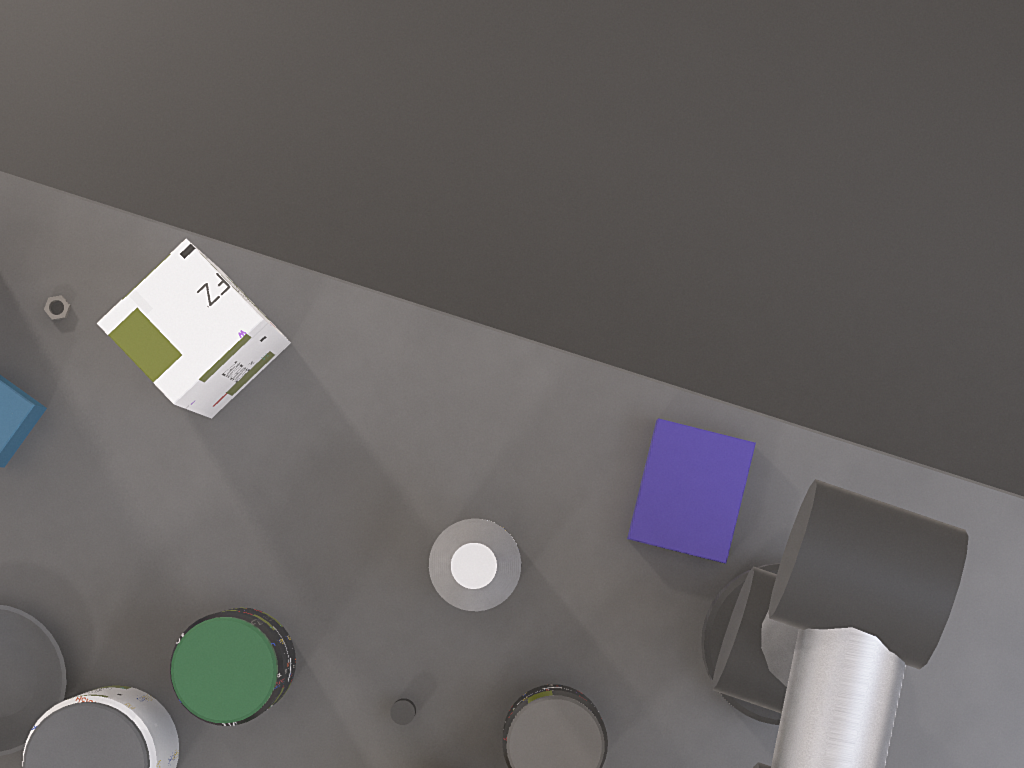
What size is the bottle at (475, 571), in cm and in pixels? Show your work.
True size ≈ 6.1 cm
Edge pixels: (475, 519), (475, 610)
Size in pixels = 610 - 519 = 91 px
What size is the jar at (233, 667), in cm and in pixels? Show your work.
True size ≈ 7.4 cm
Edge pixels: (207, 615), (257, 715)
Size in pixels = √((257 - 207)² + (715 - 615)²) = 112 px
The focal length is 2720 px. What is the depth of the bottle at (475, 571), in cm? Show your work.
Depth = focal length · true size / size in pixels = 2720 · 6.1 / 91 = 182.3 cm
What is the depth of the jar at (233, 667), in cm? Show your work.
Depth = focal length · true size / size in pixels = 2720 · 7.4 / 112 = 179.7 cm
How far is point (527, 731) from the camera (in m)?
1.835
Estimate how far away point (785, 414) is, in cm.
276.2
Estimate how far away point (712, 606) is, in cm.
191.5
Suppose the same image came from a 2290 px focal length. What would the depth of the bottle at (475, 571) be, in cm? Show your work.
Depth = focal length · true size / size in pixels = 2290 · 6.1 / 91 = 153.5 cm
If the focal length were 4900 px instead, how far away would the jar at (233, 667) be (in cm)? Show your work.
Depth = focal length · true size / size in pixels = 4900 · 7.4 / 112 = 323.8 cm
